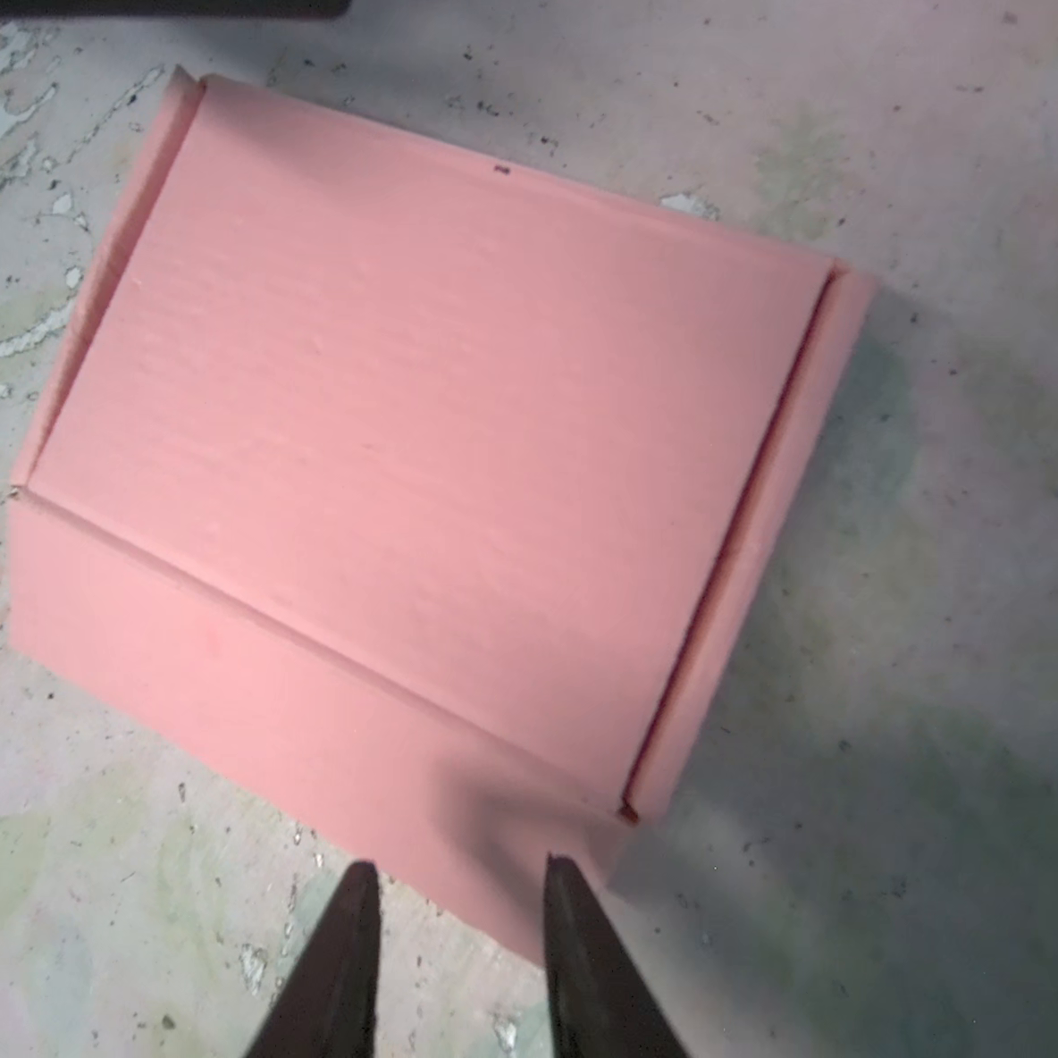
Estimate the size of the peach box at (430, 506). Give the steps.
Actual size ~ 15.3 cm
Endpoints: (58, 356), (737, 630)
Apparent size = sqrt((737 - 58)**2 + (630 - 356)**2) = 732 px
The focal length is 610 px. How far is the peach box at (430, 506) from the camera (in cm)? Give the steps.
Depth = focal length * actual size / apparent size = 610 * 15.3 / 732 = 12.8 cm
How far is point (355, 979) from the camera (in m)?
0.073
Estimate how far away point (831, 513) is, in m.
0.143
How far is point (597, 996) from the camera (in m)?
0.067
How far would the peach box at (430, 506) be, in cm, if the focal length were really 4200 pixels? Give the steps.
Depth = focal length * actual size / apparent size = 4200 * 15.3 / 732 = 87.8 cm
